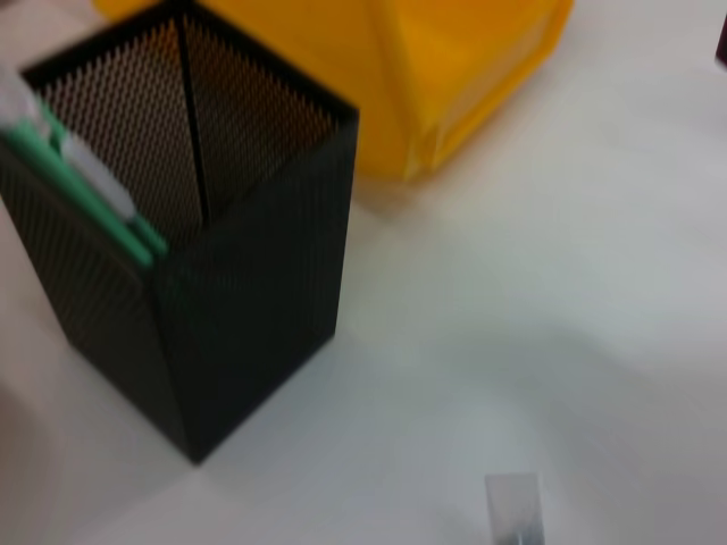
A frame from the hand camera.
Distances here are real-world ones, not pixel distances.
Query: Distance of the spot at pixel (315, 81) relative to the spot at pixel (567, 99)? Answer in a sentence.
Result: The actual distance between the spot at pixel (567, 99) and the spot at pixel (315, 81) is close to 8.5 inches.
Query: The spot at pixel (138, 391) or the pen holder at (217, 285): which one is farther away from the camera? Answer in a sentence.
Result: Of the spot at pixel (138, 391) and the pen holder at (217, 285), the one with the larger depth is the spot at pixel (138, 391).
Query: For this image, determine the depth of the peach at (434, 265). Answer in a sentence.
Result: I can't find the peach in this picture.
